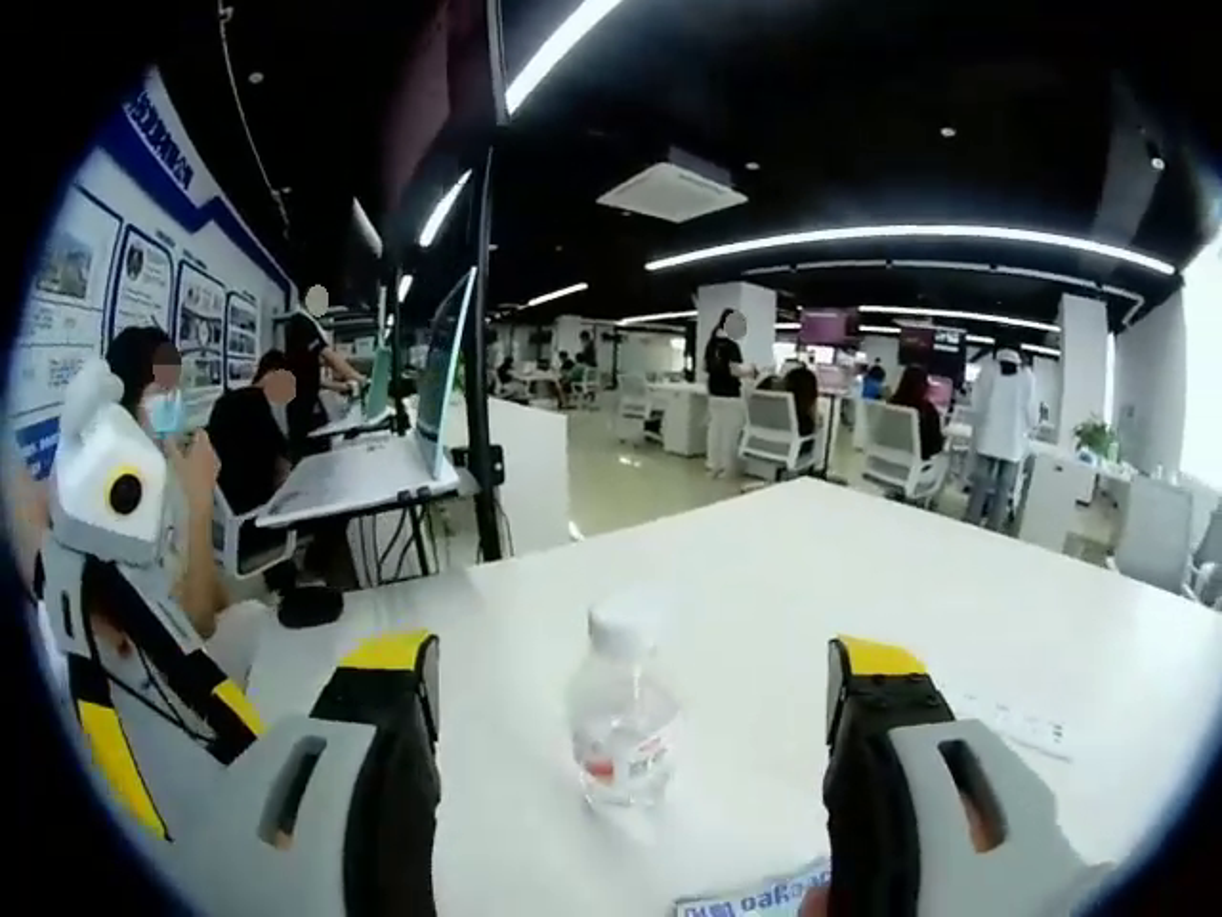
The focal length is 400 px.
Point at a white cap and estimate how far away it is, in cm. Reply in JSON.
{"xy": [625, 619], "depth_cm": 16.4}
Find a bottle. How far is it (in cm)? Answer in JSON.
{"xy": [621, 707], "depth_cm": 16.5}
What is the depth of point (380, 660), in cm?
8.2
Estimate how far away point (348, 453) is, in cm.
58.1
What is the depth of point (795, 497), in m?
0.852
